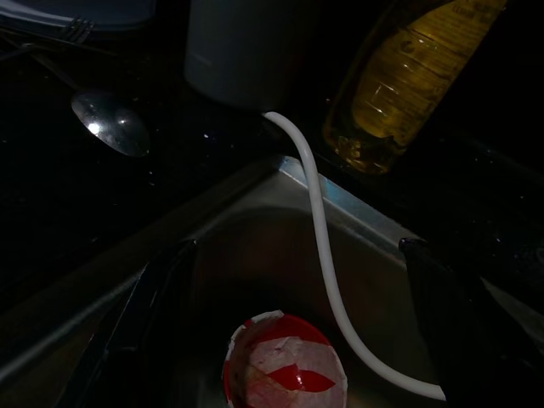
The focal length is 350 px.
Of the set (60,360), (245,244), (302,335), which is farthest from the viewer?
(302,335)

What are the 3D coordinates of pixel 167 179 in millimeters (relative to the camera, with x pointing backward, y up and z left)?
(-221, 11, 68)

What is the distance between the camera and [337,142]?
0.327 metres

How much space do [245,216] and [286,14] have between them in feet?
0.529

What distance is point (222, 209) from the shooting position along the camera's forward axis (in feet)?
0.847

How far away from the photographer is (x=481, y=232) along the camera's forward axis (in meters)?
0.300

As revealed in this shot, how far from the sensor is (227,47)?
0.920 feet

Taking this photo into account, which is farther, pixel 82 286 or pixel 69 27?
pixel 69 27

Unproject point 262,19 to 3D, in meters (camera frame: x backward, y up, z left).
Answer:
(-0.266, 0.137, 0.008)

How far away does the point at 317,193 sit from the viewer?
293 mm

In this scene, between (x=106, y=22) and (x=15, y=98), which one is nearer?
(x=15, y=98)

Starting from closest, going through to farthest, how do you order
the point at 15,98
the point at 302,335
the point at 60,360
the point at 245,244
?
the point at 60,360, the point at 15,98, the point at 245,244, the point at 302,335

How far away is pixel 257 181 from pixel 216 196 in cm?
5.5

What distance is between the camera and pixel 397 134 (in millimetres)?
301

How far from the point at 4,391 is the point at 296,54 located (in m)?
0.291

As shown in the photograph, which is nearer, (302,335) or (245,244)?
(245,244)

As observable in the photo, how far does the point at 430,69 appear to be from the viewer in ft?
0.896

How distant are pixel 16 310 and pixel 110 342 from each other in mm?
115

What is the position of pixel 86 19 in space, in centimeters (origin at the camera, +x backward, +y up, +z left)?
(-30.7, 15.8, 16.8)

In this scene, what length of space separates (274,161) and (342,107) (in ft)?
0.267

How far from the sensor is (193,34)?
29.8 cm

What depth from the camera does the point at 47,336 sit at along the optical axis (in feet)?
0.514

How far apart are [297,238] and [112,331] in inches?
9.26
